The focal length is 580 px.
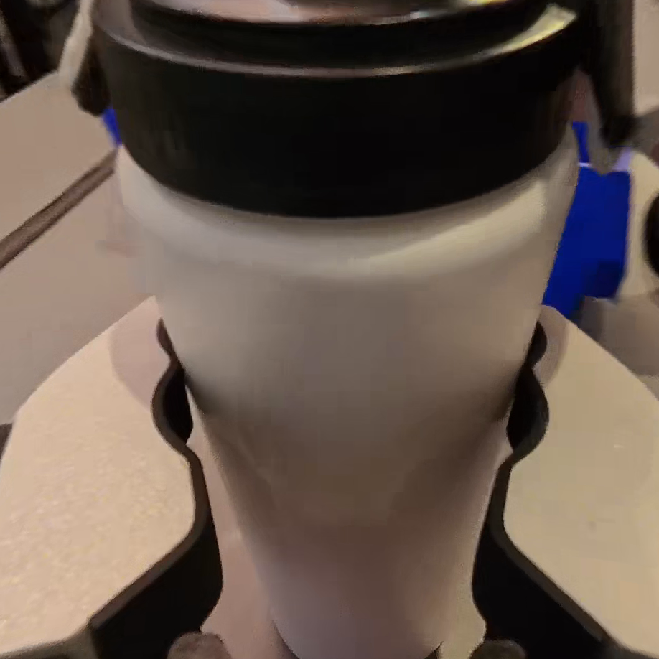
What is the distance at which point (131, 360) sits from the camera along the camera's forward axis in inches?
4.10

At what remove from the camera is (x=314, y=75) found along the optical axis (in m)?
0.06

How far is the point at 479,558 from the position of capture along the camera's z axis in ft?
0.25

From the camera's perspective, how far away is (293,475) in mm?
103

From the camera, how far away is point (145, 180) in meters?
0.08

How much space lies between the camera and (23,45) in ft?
7.59

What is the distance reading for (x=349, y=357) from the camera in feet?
0.26
